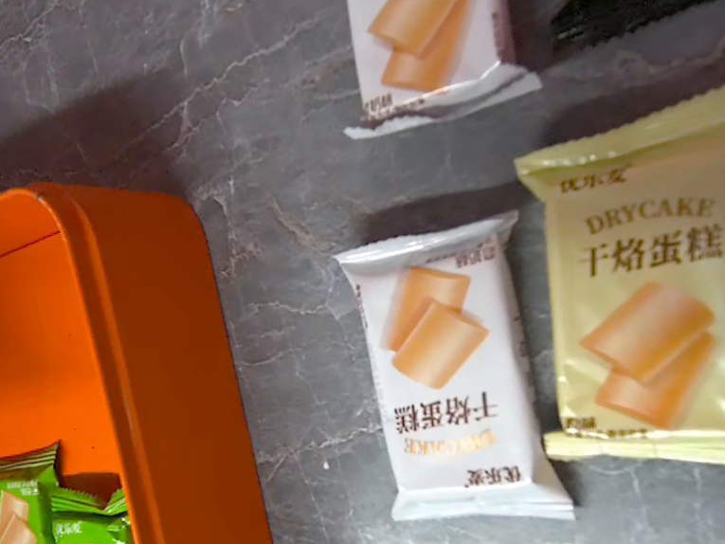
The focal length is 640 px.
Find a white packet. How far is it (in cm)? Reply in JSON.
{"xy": [432, 285], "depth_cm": 18.2}
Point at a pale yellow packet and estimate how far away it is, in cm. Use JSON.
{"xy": [635, 190], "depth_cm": 15.5}
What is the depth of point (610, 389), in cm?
16.4
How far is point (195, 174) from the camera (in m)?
0.234
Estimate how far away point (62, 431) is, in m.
0.284
